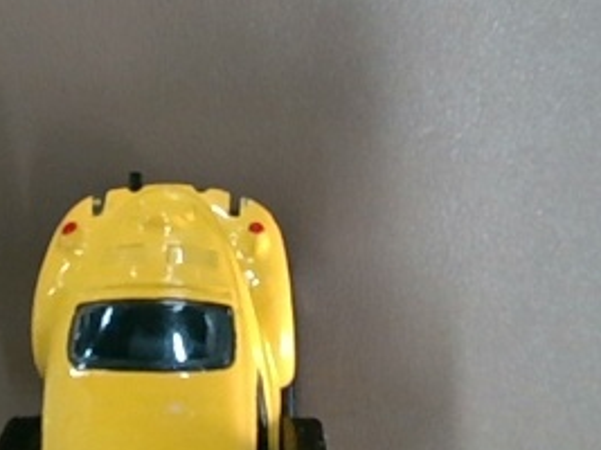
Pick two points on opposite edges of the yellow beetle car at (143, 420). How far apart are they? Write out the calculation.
Real size ≈ 3.8 cm
Endpoints: (43, 420), (280, 420)
Size in the image = 280 - 43 = 237 px
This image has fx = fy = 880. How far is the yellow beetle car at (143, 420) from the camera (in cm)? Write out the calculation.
Distance = focal length × real size / size in the image = 880 × 3.8 / 237 = 14.1 cm
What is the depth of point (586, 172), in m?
0.156
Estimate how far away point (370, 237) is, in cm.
16.1
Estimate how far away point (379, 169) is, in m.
0.159
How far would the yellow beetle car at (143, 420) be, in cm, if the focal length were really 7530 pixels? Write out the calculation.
Distance = focal length × real size / size in the image = 7530 × 3.8 / 237 = 120.7 cm
